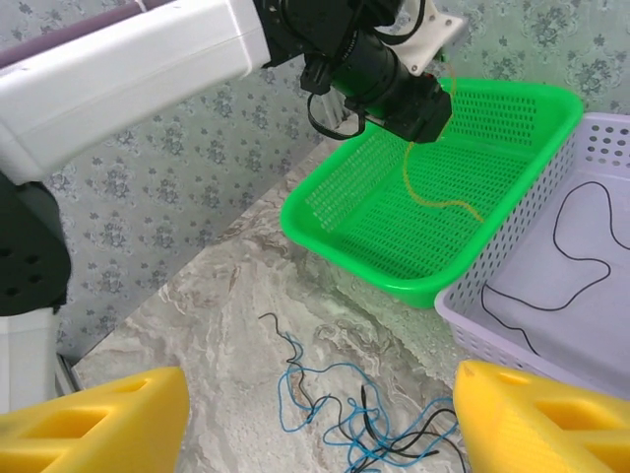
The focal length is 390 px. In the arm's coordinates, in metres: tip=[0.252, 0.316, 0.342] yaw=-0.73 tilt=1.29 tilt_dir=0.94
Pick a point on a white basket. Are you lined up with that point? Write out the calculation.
White basket: at (581, 340)
Spot straight below the gripper: below the picture
Offset right in the picture ~ 0.166 m
Offset up in the picture ~ 0.163 m
Picture right, in the arm's axes = (cos(yaw), sin(yaw)) = (cos(-0.73), sin(-0.73)) = (0.745, -0.667)
Picture up, in the arm's axes = (-sin(yaw), cos(yaw)) = (0.667, 0.745)
Move = offset right * picture right + offset up * picture up = 0.166 * (0.745, -0.667) + 0.163 * (0.667, 0.745) = (0.232, 0.011) m
Goal = tip + move = (0.252, 0.316) + (0.232, 0.011) = (0.484, 0.327) m
Distance to move = sqrt(0.232**2 + 0.011**2) = 0.232 m
Lined up (within 0.02 m)? 0.232 >= 0.02, so no
